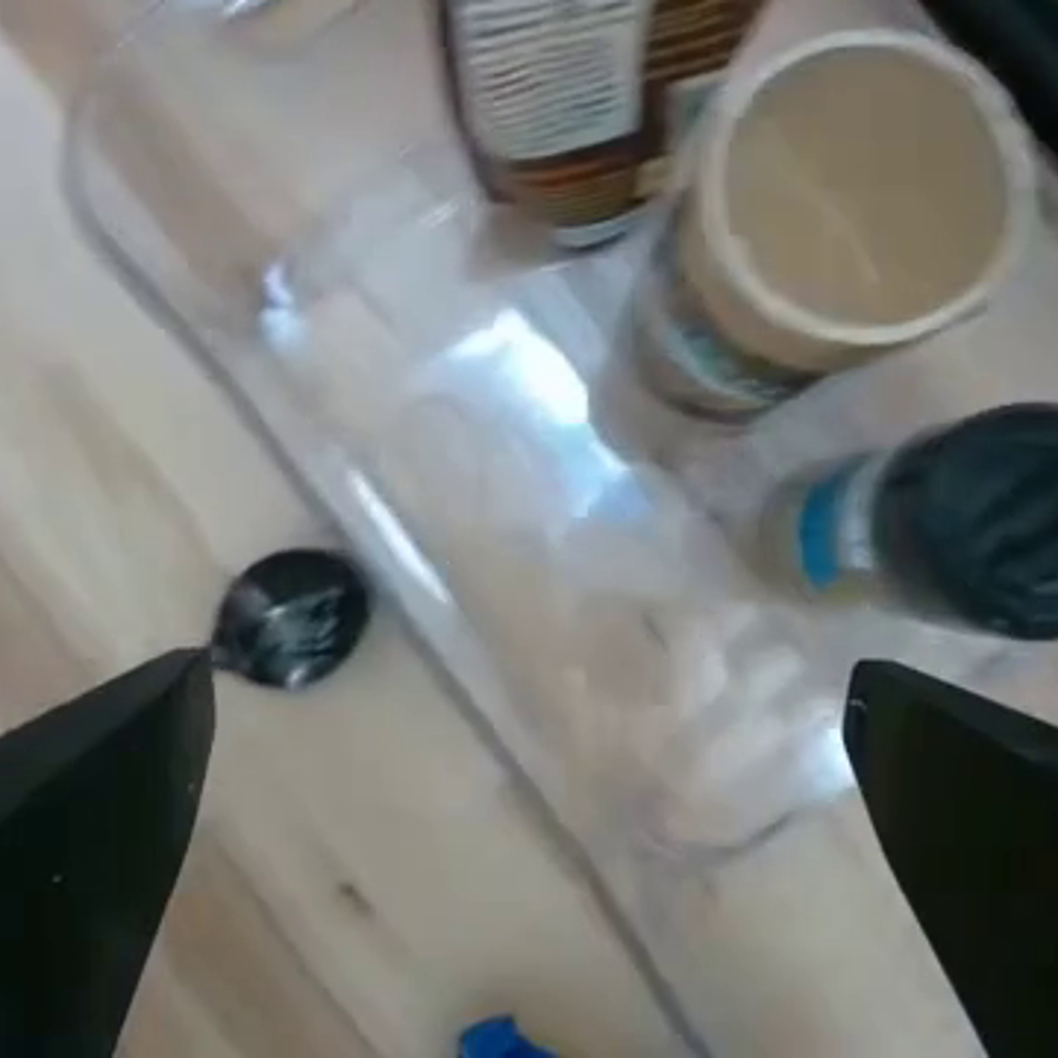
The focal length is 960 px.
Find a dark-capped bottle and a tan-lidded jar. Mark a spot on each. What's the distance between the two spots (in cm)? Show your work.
Dark-capped bottle: pixel (1012, 527), depth ~ 17.4 cm
Tan-lidded jar: pixel (836, 201), depth ~ 17.3 cm
Offset in the image plane ~ 6.8 cm
Depth offset = 17.4 - 17.3 = 0.1 cm
Distance = sqrt(offset in the image plane**2 + depth offset**2) = sqrt(6.8**2 + 0.1**2) = 6.8 cm
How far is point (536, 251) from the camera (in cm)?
29.0
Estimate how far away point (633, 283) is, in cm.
28.9
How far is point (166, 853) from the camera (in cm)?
9.4
